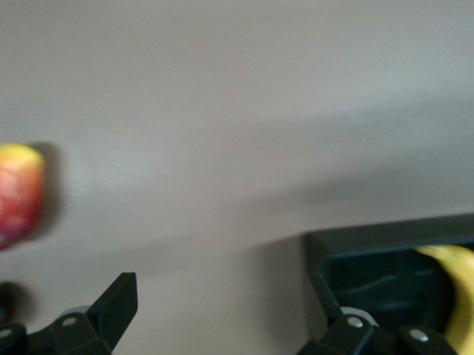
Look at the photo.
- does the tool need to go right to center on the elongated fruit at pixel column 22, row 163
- no
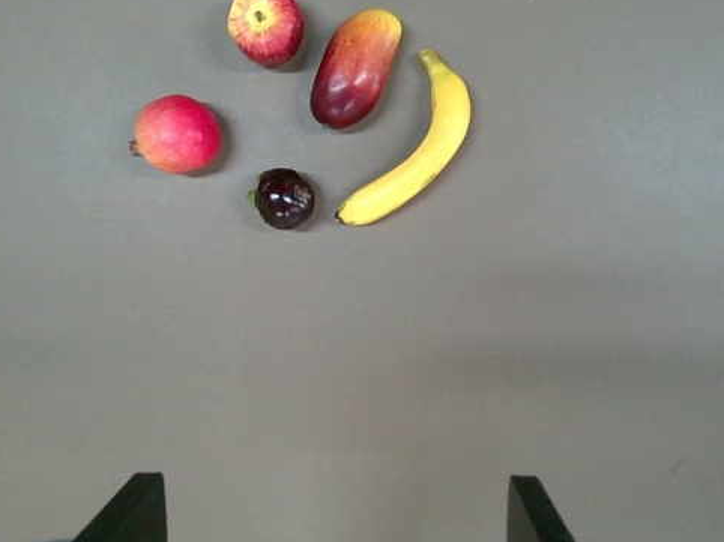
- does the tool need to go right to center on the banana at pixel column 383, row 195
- yes
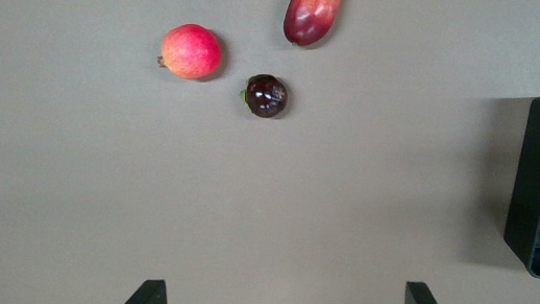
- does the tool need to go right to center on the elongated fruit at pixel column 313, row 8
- yes
